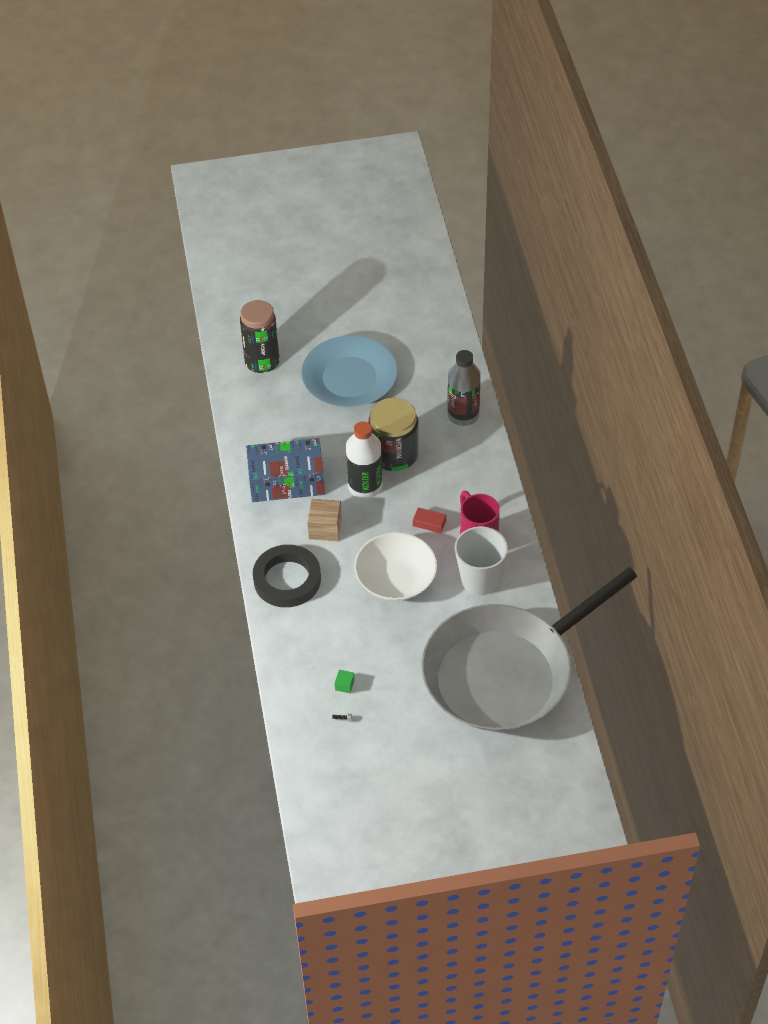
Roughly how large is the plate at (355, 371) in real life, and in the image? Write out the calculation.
True span: about 17.3 cm
Endpoints: (302, 371), (396, 371)
Span in pixels = 396 - 302 = 94 px
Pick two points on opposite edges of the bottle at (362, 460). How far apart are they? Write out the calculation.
True span: about 5.8 cm
Endpoints: (347, 460), (381, 460)
Span in pixels = 381 - 347 = 34 px
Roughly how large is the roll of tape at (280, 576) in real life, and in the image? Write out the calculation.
True span: about 11.3 cm
Endpoints: (253, 576), (320, 576)
Span in pixels = 320 - 253 = 67 px
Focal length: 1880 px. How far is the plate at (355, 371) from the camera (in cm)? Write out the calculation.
Depth = focal length * true span / span in pixels = 1880 * 17.3 / 94 = 346.0 cm
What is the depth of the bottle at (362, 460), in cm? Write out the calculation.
Depth = focal length * true span / span in pixels = 1880 * 5.8 / 34 = 320.7 cm
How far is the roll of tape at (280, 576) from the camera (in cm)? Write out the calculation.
Depth = focal length * true span / span in pixels = 1880 * 11.3 / 67 = 317.1 cm
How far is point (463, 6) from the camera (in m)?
5.274
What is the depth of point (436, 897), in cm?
242.8
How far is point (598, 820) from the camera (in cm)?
289.3
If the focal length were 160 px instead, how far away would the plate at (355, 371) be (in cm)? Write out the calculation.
Depth = focal length * true span / span in pixels = 160 * 17.3 / 94 = 29.4 cm
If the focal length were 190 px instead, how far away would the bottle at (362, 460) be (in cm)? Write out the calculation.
Depth = focal length * true span / span in pixels = 190 * 5.8 / 34 = 32.4 cm
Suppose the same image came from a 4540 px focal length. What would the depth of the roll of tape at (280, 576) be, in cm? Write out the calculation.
Depth = focal length * true span / span in pixels = 4540 * 11.3 / 67 = 765.7 cm
